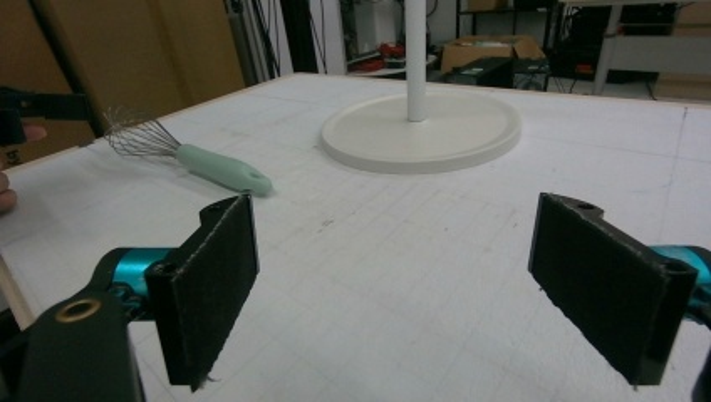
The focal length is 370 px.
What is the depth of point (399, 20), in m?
3.19
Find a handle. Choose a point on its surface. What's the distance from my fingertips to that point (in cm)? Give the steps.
Where the fingertips would meet: pixel (383, 221), depth ≈ 11.2 cm
Handle: pixel (225, 171), depth ≈ 31.7 cm
Forward = object depth - fingertip depth = 31.7 - 11.2 = 20.5 cm
Right of the fingertips ≈ -12.1 cm
Down from the fingertips ≈ -3.2 cm
Distance = sqrt(forward^2 + right^2 + down^2) = sqrt(20.5^2 + (-12.1)^2 + (-3.2)^2) = 24.0 cm
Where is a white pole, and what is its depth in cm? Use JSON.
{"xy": [418, 113], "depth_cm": 38.4}
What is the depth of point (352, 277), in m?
0.21
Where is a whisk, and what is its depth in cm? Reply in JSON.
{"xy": [140, 138], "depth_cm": 48.1}
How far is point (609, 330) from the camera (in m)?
0.08
